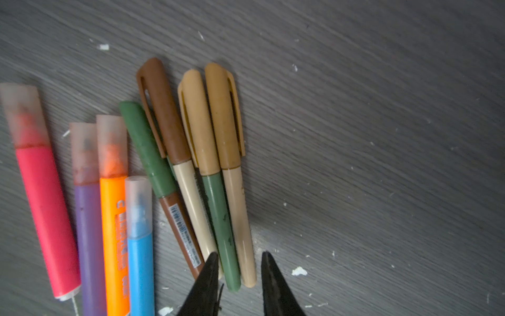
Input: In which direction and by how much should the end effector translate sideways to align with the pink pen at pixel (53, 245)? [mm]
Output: 122 millimetres left.
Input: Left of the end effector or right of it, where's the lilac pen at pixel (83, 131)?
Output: Left.
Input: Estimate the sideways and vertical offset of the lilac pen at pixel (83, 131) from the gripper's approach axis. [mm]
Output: 92 millimetres left, 55 millimetres up.
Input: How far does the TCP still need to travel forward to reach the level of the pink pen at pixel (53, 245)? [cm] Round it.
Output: 2 centimetres.
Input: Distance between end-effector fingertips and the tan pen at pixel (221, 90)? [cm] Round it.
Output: 9 centimetres.
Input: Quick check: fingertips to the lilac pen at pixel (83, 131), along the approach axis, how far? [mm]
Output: 40 millimetres.
